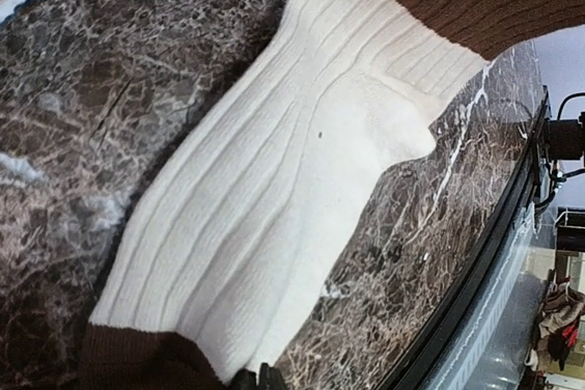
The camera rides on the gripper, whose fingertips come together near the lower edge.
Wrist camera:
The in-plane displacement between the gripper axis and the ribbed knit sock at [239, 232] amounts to 0.5 cm to the left and 3.4 cm up.
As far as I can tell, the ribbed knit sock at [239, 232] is 9.8 cm from the camera.
